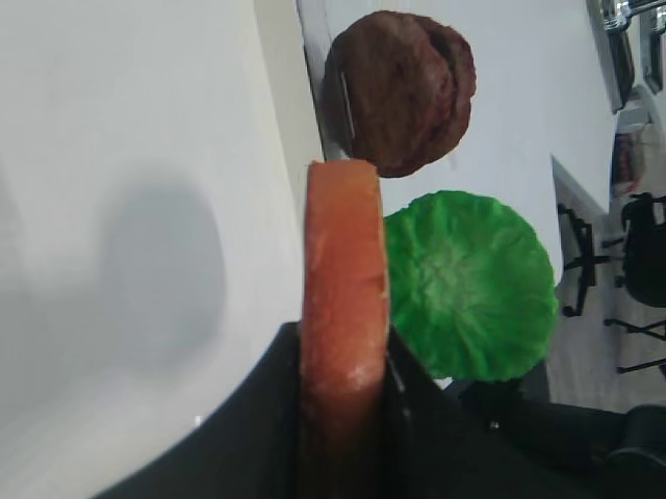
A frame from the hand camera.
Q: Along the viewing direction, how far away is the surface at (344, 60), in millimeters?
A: 285
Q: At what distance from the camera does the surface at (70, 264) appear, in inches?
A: 8.1
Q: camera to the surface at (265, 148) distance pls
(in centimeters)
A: 28.3
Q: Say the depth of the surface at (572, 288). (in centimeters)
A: 293.7
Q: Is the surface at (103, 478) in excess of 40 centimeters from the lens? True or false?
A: False
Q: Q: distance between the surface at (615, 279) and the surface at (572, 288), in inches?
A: 19.0
